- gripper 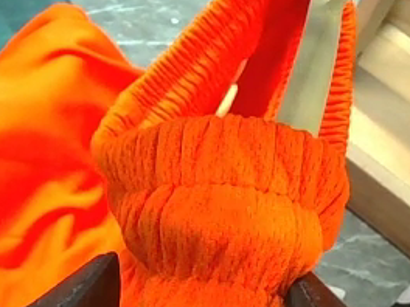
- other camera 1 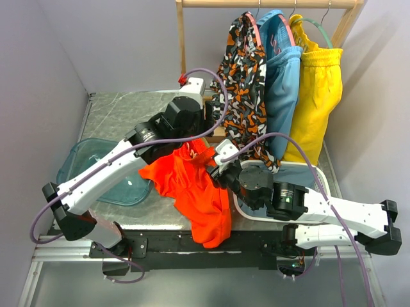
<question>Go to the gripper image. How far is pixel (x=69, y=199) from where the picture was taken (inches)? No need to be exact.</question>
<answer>18</answer>
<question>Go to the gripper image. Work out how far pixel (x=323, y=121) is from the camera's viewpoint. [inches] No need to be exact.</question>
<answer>6</answer>
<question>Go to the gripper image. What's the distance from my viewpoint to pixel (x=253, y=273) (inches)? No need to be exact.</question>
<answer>5</answer>
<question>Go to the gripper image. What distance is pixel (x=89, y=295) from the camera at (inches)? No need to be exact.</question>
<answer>5</answer>
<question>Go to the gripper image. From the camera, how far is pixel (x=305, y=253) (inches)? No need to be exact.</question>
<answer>5</answer>
